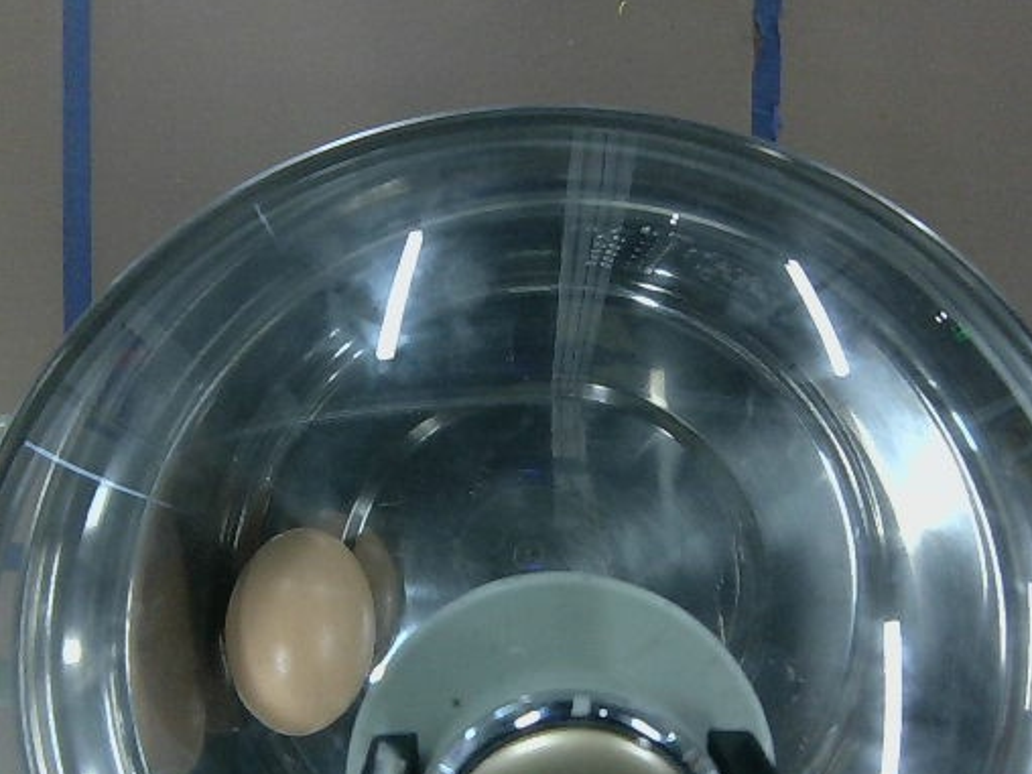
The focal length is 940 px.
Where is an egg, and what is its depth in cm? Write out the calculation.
Position in the image: (297, 626)
Endpoints: (299, 529), (299, 734)
Apparent size = 734 - 529 = 205 px
Real size ≈ 5.7 cm
Distance from the camera = focal length * real size / apparent size = 940 * 5.7 / 205 = 26.1 cm
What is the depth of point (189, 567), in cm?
24.2
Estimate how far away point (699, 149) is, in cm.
19.8
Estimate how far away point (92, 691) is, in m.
0.21
